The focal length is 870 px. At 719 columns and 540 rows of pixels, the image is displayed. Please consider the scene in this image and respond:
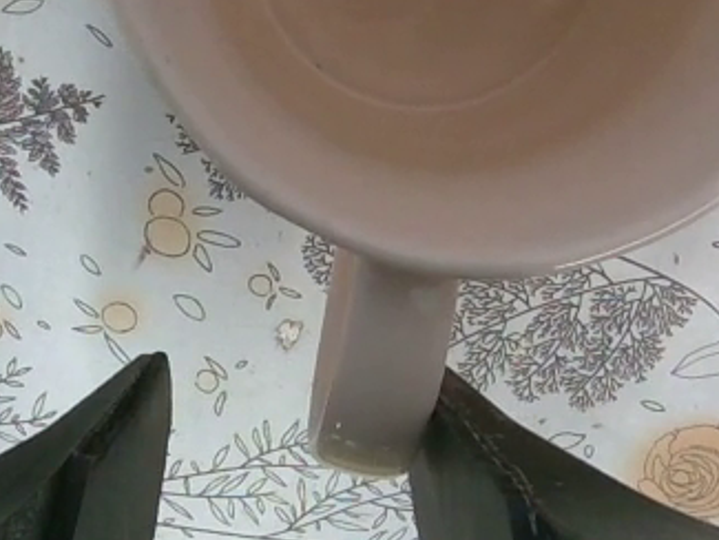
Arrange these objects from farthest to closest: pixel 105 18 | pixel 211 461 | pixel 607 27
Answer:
pixel 211 461 → pixel 105 18 → pixel 607 27

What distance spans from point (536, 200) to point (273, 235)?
0.325 feet

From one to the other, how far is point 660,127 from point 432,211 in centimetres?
3.2

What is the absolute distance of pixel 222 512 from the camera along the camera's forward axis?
0.728 ft

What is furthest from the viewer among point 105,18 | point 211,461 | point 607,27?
point 211,461

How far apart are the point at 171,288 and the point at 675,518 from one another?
144 mm

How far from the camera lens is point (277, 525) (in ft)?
0.732

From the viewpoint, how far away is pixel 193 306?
205 millimetres

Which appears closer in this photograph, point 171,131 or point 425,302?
point 425,302

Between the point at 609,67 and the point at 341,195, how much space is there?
0.062 meters

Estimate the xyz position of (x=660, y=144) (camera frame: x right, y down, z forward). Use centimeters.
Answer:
(3.7, -1.5, 11.0)

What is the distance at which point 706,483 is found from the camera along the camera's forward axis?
221mm

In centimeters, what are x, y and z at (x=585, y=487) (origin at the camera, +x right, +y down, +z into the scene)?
(2.3, 2.2, 9.0)

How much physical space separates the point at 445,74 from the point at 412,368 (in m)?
0.084

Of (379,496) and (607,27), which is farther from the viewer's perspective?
(379,496)

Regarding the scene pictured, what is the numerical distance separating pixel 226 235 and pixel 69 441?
104 millimetres

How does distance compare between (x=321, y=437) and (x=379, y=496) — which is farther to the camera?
(x=379, y=496)

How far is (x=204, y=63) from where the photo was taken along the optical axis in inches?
4.08

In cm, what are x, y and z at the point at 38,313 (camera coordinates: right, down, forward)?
(-7.8, 1.1, 20.5)

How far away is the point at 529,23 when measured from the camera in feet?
0.579

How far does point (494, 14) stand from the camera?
0.580 ft

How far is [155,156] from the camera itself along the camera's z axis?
0.194 m

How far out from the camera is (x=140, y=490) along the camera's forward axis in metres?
0.120
